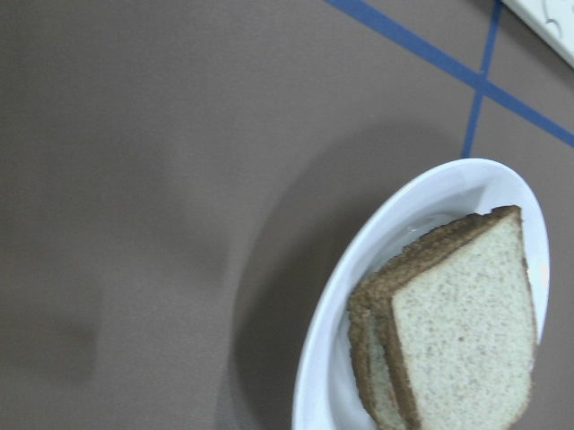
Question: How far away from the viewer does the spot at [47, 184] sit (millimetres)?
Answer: Close to 142 millimetres.

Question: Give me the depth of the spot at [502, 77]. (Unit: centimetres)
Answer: It's about 28.3 centimetres away.

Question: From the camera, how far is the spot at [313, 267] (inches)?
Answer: It's 8.4 inches away.

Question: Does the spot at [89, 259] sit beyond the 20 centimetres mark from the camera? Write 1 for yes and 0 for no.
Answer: 0

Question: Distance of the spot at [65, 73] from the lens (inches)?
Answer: The camera is 5.5 inches from the spot at [65, 73].

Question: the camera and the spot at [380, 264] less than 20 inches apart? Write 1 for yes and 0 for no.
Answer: 1

